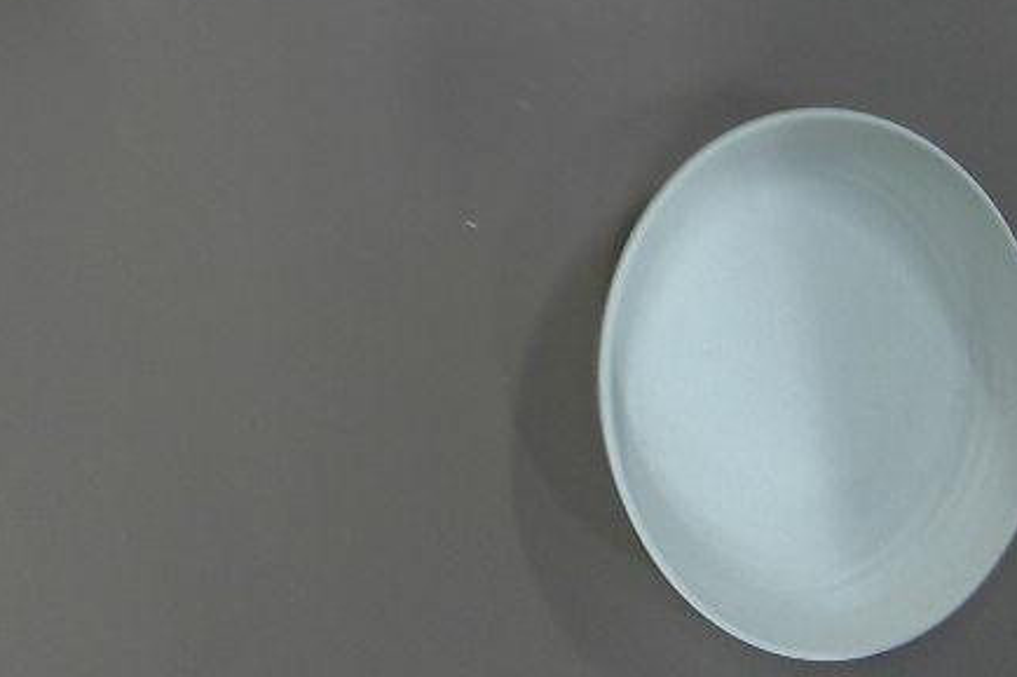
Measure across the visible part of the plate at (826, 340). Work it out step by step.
True size ≈ 20.6 cm
Edge pixels: (824, 111), (824, 659)
Size in pixels = 659 − 111 = 548 px
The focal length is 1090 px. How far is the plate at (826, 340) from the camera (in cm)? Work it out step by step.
Depth = focal length × true size ÷ size in pixels = 1090 × 20.6 ÷ 548 = 41.0 cm
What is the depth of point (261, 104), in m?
0.366
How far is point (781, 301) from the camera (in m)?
0.421
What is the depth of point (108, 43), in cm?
35.2
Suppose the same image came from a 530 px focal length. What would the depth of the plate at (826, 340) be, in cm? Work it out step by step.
Depth = focal length × true size ÷ size in pixels = 530 × 20.6 ÷ 548 = 19.9 cm
